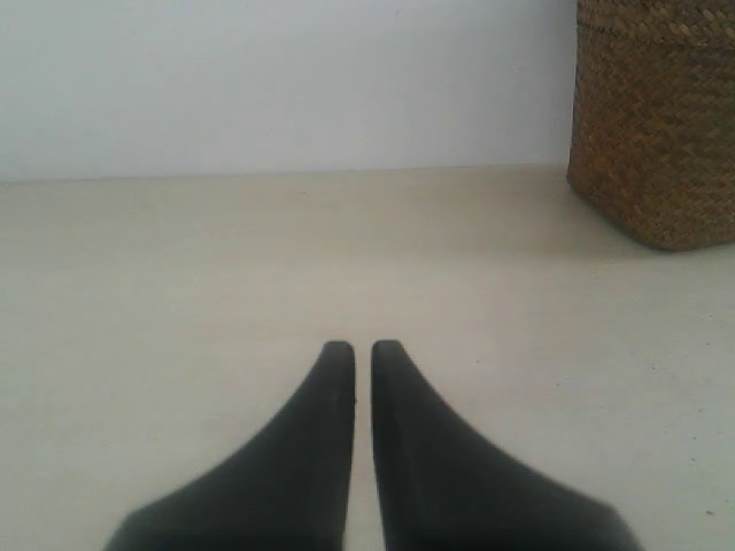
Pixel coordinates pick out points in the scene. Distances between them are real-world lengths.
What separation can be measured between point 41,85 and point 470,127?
49.0 cm

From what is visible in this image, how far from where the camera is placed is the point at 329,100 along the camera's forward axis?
0.643 m

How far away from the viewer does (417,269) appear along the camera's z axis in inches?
19.59

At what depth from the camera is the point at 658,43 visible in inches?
16.30

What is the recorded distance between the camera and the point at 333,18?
0.596 meters

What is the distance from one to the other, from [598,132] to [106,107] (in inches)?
20.93

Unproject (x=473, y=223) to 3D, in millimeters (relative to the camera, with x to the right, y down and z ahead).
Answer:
(108, -27, 564)

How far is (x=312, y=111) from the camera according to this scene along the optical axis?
0.652m

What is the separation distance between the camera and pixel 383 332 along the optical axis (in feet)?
1.396

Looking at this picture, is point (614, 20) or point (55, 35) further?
point (55, 35)

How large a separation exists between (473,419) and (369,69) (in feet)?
1.352

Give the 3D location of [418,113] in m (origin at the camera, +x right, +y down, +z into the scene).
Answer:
(0.061, -0.157, 0.648)

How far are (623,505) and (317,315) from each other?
24.2 cm

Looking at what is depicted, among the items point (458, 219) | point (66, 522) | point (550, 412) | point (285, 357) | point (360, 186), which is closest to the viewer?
point (66, 522)

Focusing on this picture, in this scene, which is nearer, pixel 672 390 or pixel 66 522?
pixel 66 522

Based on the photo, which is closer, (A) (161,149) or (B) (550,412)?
(B) (550,412)

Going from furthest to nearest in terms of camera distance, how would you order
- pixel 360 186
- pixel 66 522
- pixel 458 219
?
1. pixel 360 186
2. pixel 458 219
3. pixel 66 522

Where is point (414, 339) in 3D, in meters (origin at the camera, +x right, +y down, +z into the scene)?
(0.036, 0.066, 0.417)

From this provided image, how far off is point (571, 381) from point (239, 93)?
1.536 ft

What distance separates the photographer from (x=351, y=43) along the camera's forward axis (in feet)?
1.995

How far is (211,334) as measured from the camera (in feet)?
1.420

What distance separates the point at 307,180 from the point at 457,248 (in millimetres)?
229

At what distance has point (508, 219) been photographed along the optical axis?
1.861 feet
